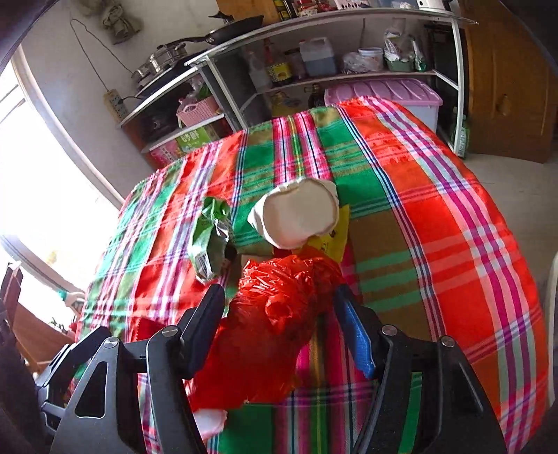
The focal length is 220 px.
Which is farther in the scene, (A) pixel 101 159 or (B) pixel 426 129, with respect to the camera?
(A) pixel 101 159

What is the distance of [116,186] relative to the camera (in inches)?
38.52

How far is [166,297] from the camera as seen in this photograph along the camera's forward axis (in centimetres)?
19.3

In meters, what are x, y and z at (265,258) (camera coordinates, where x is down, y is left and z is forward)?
(0.020, 0.009, 0.182)

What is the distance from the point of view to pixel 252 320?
3.79 inches

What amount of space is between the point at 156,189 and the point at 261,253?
30.2cm

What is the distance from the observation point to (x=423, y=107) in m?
0.607

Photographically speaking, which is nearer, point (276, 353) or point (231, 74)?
point (276, 353)

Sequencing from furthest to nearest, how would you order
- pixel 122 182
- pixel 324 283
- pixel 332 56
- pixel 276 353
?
1. pixel 122 182
2. pixel 332 56
3. pixel 324 283
4. pixel 276 353

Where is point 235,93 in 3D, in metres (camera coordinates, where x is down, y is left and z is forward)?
(-0.648, 0.189, 0.820)

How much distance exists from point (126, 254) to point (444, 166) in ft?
1.430

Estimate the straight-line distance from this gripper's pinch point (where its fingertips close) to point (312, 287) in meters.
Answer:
0.028

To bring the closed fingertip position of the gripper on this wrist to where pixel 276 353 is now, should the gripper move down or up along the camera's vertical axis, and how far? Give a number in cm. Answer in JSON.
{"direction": "down", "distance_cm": 2.0}

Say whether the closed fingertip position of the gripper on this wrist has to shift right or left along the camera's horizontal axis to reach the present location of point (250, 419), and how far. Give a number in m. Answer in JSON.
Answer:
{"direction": "left", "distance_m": 0.019}

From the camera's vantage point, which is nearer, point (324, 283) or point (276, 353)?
point (276, 353)

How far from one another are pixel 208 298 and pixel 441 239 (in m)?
0.164

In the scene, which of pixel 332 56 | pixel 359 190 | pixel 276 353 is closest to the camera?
pixel 276 353

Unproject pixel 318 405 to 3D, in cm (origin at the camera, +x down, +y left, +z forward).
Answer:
(10.6, -2.5, 10.1)

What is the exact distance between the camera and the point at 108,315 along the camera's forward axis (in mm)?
212

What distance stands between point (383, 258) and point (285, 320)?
90 mm

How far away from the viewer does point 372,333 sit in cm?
7.2

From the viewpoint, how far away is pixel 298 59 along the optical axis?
0.808 metres

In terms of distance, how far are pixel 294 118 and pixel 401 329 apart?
327mm

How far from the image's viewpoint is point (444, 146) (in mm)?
182

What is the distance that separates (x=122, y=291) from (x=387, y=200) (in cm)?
32.8

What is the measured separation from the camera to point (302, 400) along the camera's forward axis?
0.106 meters

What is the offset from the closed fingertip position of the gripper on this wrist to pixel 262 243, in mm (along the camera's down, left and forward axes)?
(-29, 14, 64)
